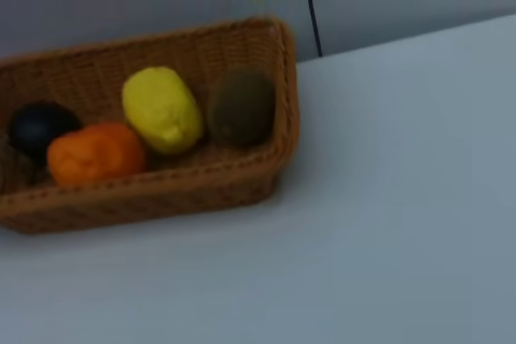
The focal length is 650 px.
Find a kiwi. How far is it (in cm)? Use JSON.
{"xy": [241, 108], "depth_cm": 53.8}
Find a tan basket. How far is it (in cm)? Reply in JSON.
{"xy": [215, 177], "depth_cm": 47.5}
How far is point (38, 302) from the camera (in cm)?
51.4
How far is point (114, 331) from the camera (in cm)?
48.8
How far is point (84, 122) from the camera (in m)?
0.63
